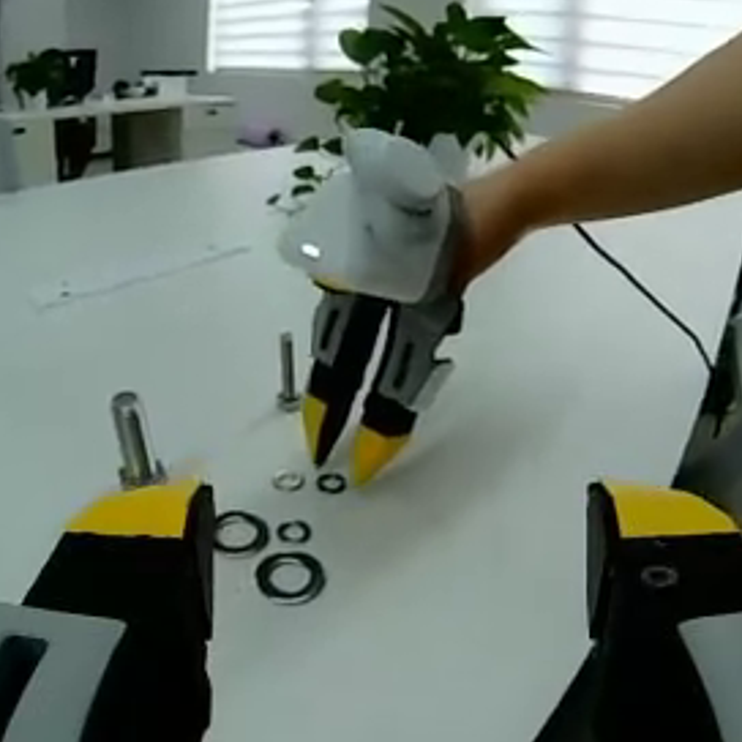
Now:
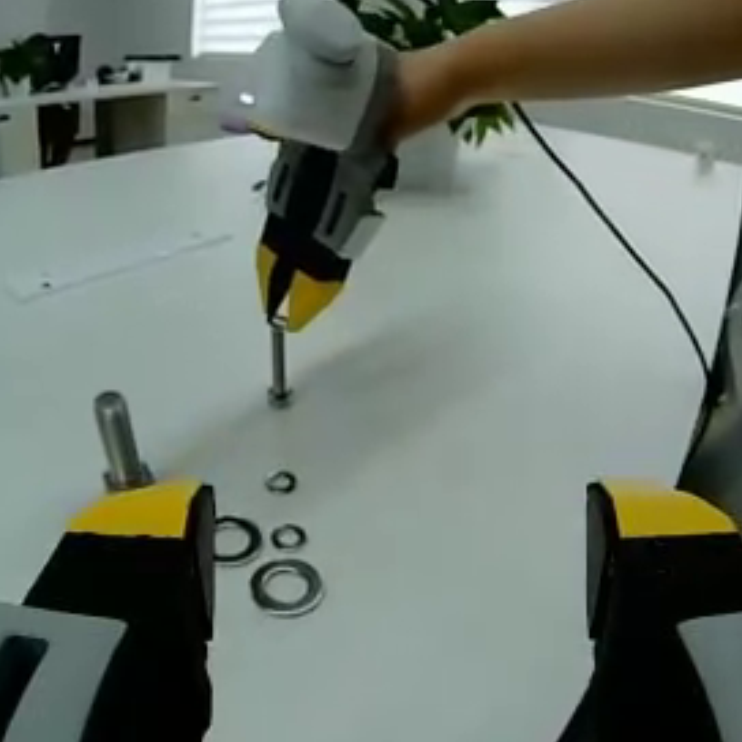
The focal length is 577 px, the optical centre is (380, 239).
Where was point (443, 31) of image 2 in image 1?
[456, 51]
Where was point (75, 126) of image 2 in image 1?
[91, 140]
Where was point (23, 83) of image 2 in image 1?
[39, 96]
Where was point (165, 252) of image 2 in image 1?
[180, 263]
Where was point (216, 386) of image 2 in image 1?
[230, 390]
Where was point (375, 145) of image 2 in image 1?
moved
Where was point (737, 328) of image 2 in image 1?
out of view
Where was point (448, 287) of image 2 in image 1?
hidden
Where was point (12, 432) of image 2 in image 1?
[31, 432]
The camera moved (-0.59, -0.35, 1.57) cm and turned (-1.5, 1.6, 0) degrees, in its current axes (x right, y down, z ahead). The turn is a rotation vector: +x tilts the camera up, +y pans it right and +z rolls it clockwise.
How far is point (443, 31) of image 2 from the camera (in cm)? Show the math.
Same point in image 1: (456, 51)
Lens distortion: too large to triangulate
Estimated depth ≈ 98.8 cm
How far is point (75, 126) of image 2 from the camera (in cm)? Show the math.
Same point in image 1: (91, 140)
Lens distortion: too large to triangulate
Estimated depth ≈ 272.4 cm
